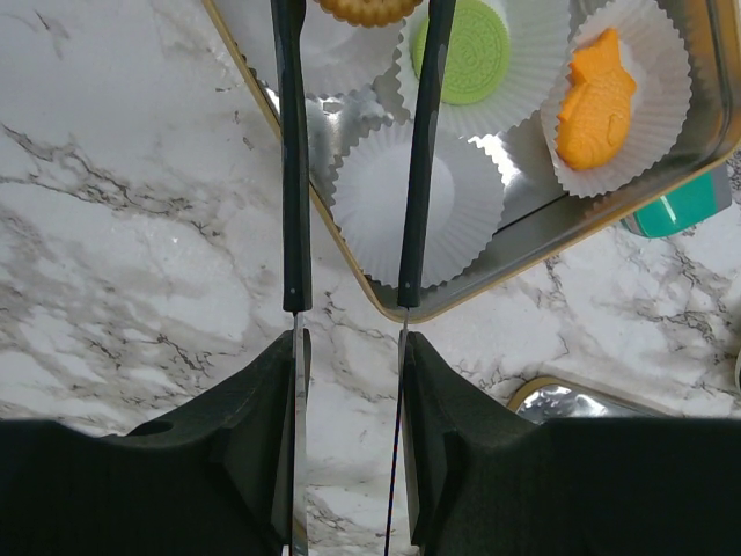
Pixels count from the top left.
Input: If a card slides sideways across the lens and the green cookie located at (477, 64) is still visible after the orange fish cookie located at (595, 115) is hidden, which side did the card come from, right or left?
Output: right
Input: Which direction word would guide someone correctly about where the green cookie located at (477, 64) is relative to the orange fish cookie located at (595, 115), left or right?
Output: left
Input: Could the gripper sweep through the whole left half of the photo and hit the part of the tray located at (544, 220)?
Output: no
